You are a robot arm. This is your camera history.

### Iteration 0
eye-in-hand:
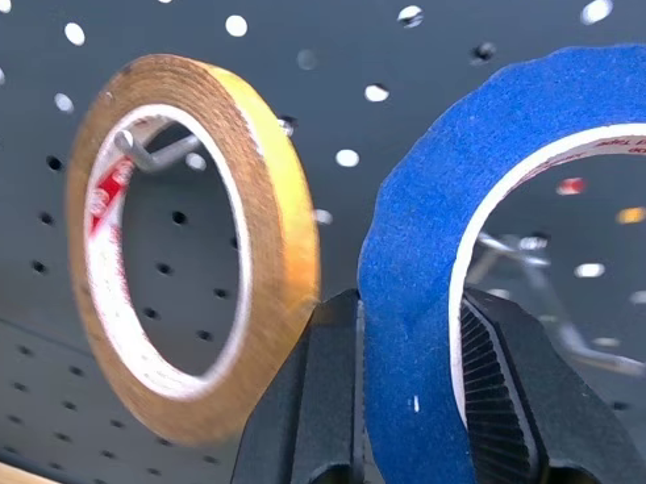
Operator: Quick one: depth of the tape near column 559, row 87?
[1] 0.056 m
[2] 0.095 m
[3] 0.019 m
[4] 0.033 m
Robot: 2
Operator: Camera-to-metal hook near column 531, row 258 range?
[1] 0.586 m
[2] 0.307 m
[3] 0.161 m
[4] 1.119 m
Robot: 3
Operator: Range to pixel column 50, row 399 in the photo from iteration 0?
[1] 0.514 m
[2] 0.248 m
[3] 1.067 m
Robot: 2
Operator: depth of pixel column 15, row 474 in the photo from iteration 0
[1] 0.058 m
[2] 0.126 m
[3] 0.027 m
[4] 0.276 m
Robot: 4

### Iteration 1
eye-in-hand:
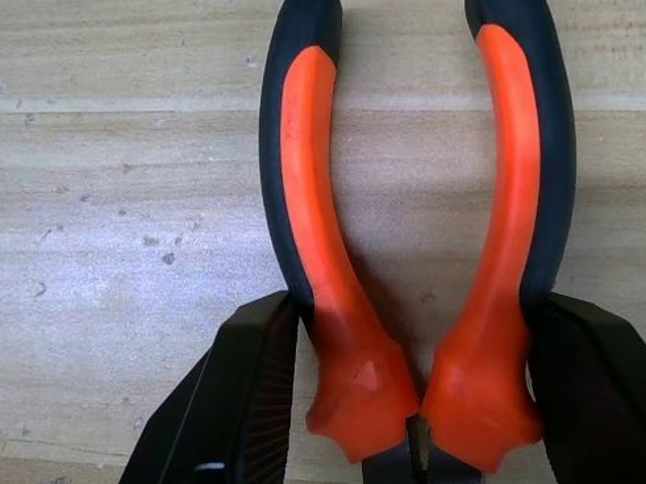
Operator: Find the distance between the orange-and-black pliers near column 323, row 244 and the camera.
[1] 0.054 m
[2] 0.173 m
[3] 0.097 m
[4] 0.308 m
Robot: 3
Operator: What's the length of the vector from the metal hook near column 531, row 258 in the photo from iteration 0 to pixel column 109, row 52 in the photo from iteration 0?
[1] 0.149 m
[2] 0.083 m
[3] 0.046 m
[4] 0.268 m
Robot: 1
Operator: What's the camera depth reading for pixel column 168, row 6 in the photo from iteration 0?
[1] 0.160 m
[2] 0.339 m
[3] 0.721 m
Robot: 1
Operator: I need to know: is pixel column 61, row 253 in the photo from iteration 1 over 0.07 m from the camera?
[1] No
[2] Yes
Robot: 2
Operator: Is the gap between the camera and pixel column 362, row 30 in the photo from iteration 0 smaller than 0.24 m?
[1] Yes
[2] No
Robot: 1
